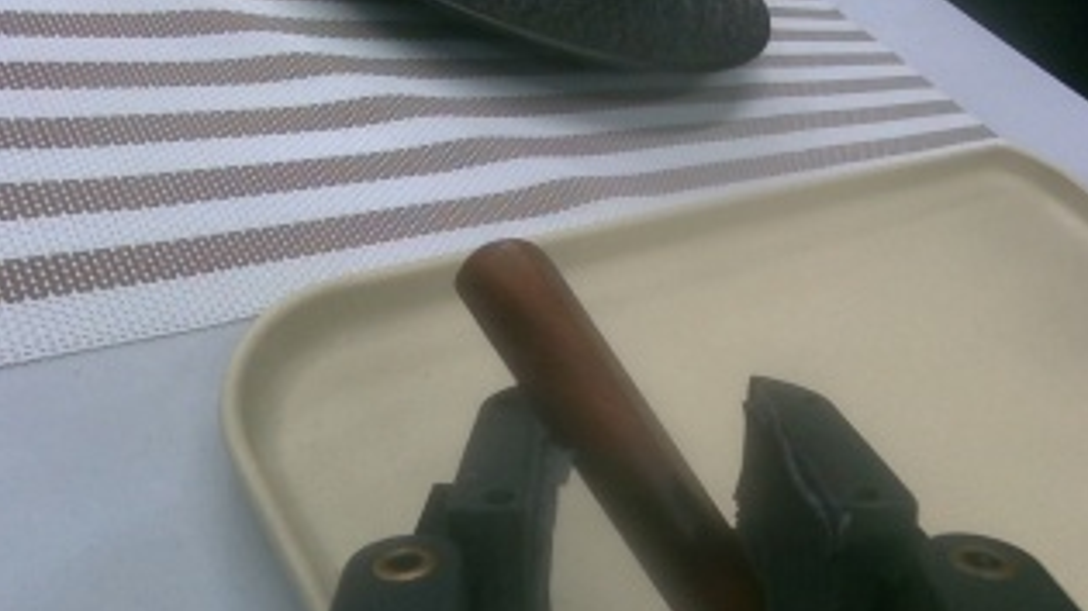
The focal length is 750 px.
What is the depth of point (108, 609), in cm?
11.0
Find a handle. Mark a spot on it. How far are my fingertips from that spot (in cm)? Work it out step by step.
Where the fingertips would meet: pixel (645, 440), depth ≈ 11.2 cm
Handle: pixel (623, 450), depth ≈ 8.7 cm
Forward = object depth - fingertip depth = 8.7 - 11.2 = -2.5 cm
Right of the fingertips ≈ -0.5 cm
Down from the fingertips ≈ 0.0 cm
Distance = √(forward² + right² + down²) = √((-2.5)² + (-0.5)² + 0.0²) = 2.5 cm
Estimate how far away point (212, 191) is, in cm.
17.1
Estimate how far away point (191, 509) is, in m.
0.12
